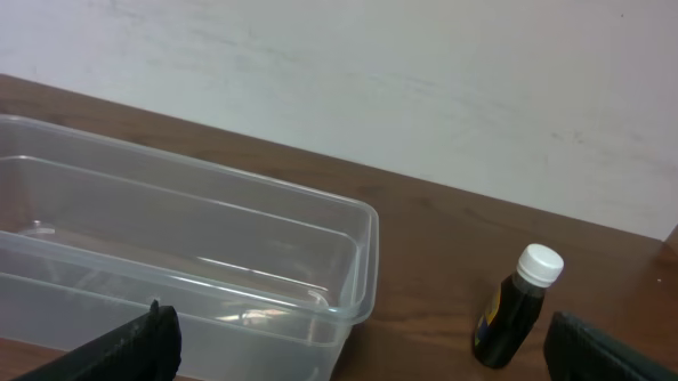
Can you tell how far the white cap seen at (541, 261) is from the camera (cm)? 27.8
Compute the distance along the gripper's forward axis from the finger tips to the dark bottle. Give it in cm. 16.1
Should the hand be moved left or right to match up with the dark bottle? right
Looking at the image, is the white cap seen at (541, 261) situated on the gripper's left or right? right
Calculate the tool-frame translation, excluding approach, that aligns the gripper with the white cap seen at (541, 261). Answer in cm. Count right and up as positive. [13.4, -8.4]
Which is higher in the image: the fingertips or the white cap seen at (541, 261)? the white cap seen at (541, 261)
